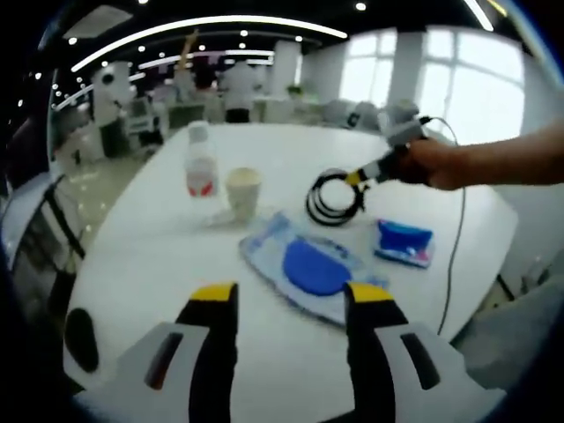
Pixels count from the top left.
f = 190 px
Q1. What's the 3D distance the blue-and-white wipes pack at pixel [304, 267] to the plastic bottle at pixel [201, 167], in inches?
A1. About 8.2 in

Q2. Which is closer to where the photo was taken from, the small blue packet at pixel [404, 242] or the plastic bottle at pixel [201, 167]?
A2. The plastic bottle

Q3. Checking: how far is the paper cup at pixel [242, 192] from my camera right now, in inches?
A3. About 11.5 in

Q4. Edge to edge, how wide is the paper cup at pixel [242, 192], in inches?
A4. About 2.1 in

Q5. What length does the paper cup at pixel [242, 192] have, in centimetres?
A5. About 9.6 cm

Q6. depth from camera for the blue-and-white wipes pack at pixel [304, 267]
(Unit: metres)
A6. About 0.255 m

